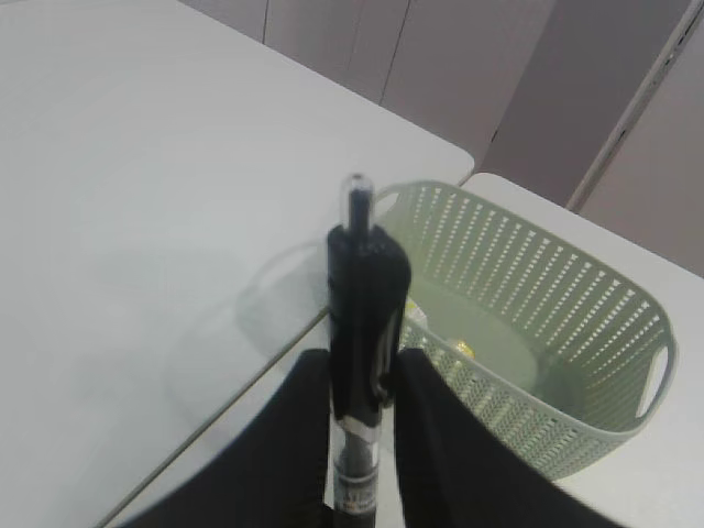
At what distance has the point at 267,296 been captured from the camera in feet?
1.406

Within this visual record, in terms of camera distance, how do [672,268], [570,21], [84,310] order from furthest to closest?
[570,21] → [672,268] → [84,310]

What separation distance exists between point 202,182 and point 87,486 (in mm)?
293

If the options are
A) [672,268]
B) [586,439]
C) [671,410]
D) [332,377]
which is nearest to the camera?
[332,377]

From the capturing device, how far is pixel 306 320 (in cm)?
41.9

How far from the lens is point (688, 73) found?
45.42 inches

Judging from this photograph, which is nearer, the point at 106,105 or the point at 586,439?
the point at 586,439

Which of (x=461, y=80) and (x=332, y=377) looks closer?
(x=332, y=377)

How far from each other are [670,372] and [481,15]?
1.399 metres

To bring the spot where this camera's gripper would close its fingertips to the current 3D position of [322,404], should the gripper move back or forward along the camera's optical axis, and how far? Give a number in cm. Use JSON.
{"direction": "back", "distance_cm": 1.9}

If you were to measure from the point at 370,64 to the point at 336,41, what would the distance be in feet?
0.815

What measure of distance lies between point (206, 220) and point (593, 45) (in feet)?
3.931

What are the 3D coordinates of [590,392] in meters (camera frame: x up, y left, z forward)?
(-0.109, -0.176, 0.406)

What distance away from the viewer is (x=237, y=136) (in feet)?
1.939

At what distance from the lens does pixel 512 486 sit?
7.0cm

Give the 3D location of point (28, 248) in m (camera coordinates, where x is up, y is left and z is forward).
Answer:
(-0.002, 0.246, 0.414)

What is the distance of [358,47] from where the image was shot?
1.549m

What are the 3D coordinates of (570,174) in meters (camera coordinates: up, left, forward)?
(0.188, -0.578, 1.446)

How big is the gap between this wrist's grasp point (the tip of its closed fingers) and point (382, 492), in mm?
244

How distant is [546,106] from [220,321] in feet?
4.295

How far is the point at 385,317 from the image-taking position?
4.19 inches

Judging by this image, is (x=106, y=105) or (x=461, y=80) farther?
(x=461, y=80)

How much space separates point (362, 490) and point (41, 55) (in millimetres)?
682

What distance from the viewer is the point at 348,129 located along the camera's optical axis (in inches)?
25.86

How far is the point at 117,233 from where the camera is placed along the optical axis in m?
0.445

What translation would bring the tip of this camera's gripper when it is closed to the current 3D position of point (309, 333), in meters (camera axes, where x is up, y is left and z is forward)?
(-0.036, 0.035, 0.290)

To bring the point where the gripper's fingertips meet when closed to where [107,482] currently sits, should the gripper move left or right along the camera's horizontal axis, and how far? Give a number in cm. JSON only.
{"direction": "left", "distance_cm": 13.8}
